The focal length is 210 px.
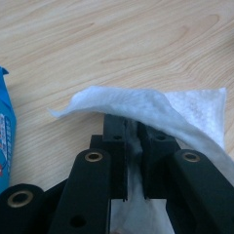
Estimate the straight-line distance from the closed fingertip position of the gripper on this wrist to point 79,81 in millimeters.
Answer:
77

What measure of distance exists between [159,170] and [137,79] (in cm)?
10.4

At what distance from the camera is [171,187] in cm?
7.3

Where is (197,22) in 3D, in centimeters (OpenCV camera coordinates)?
(8.2, -9.7, 21.8)

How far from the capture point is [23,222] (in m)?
0.049

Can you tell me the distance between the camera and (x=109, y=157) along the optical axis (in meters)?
0.071

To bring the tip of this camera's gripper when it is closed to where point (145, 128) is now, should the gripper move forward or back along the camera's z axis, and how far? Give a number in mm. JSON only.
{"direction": "back", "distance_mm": 23}

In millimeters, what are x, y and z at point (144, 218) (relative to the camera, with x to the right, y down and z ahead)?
(12, 44, 91)

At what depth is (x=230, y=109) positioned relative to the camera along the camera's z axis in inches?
6.01

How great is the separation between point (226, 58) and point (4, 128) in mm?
182

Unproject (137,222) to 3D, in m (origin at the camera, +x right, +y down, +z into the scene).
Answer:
(0.009, 0.046, 0.092)

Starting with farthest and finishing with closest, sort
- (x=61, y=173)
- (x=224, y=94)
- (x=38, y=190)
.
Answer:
1. (x=224, y=94)
2. (x=61, y=173)
3. (x=38, y=190)

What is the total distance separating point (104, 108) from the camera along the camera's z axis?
0.116 meters

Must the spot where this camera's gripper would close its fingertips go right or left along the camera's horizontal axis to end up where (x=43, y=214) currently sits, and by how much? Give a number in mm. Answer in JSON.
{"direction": "left", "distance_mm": 26}

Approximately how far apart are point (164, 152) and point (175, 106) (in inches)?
2.83

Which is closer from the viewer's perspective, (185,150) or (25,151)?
(185,150)

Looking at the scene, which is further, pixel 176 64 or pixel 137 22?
pixel 137 22

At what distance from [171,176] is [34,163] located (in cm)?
9.1

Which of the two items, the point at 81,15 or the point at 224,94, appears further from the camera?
the point at 81,15

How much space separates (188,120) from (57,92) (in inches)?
3.86

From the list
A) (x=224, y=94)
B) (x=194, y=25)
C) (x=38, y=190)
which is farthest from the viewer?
(x=194, y=25)

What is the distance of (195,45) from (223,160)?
0.125 m

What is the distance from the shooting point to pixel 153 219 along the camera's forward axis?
0.301ft

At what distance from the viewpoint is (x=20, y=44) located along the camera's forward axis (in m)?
0.200

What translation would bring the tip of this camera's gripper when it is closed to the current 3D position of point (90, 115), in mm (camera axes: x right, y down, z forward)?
(-25, -9, 33)

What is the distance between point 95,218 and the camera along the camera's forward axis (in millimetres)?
48

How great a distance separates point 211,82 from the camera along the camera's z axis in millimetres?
169
